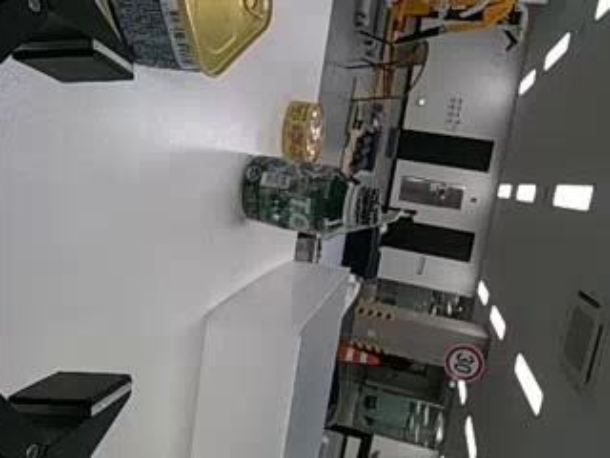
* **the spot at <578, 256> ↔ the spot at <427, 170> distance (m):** 4.3
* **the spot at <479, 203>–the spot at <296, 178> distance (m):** 8.4
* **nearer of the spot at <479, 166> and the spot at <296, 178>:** spot at <296, 178>
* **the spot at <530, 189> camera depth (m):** 6.1
